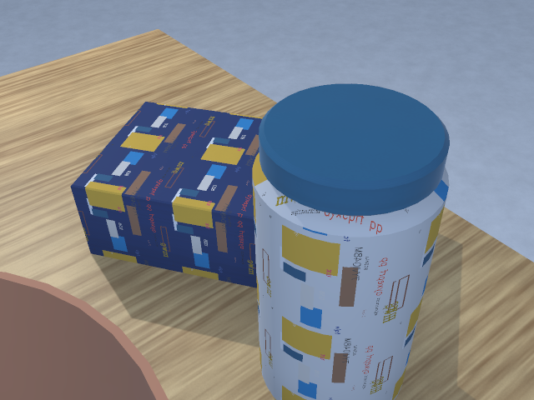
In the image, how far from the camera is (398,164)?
7.48 inches

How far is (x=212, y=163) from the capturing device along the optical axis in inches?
13.72

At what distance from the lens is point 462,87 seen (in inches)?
78.72

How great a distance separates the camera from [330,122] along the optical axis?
211mm

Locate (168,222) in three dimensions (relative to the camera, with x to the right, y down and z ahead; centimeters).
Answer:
(-5.7, 1.3, 33.1)

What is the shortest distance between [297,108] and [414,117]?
44 mm

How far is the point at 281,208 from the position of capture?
20.2cm

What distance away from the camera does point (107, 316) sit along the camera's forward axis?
0.332m

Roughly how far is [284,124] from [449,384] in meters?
0.172

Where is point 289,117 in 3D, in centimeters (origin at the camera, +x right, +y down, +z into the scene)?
(0.9, -3.1, 21.4)

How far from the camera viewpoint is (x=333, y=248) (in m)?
0.197

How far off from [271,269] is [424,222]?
2.44 inches

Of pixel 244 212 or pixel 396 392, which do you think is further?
pixel 244 212

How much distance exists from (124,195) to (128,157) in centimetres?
3.7

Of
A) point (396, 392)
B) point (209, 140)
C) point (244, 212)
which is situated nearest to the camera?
point (396, 392)

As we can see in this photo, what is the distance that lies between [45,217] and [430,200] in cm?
29.0

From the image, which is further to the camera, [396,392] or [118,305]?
[118,305]

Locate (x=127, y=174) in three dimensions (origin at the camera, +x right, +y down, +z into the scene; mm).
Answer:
(-83, -15, 342)

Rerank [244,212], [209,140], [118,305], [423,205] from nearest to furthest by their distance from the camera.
[423,205], [244,212], [118,305], [209,140]

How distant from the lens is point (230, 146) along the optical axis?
363 millimetres

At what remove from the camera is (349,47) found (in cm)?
226.7

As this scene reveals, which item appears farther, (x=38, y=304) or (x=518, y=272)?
(x=518, y=272)

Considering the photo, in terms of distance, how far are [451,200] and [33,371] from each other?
4.681 ft
